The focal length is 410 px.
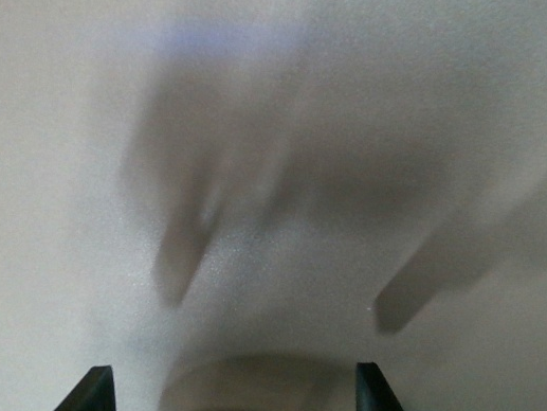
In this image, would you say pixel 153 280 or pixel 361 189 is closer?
pixel 361 189

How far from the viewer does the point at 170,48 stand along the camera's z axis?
0.417ft

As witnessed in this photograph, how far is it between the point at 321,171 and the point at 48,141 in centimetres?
9.8

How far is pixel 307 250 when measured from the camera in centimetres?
15.1

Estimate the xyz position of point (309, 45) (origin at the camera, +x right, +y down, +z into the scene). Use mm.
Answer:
(11, -47, 122)

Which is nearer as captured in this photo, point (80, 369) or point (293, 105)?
point (293, 105)

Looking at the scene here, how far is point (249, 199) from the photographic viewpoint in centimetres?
14.6

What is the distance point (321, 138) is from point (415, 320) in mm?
82

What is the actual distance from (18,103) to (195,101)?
0.209 ft

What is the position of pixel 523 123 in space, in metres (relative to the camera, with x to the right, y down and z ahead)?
(0.075, -0.025, 0.124)

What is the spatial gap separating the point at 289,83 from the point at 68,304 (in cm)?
13.5

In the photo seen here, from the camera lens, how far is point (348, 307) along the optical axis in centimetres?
16.0

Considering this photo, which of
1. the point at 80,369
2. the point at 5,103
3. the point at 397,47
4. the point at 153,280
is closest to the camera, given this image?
the point at 397,47

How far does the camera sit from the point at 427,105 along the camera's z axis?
125mm

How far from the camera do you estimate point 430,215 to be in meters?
0.140

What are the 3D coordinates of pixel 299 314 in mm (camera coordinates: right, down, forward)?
(11, 44, 164)

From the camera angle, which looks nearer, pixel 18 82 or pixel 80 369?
pixel 18 82

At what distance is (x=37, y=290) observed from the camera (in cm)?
17.6

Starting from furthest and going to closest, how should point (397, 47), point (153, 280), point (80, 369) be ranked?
point (80, 369) > point (153, 280) > point (397, 47)

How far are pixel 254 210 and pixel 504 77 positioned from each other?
0.087 meters

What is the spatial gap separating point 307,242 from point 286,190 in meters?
0.022

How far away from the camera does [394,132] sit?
13.0 cm

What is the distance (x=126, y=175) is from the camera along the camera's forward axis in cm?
14.7
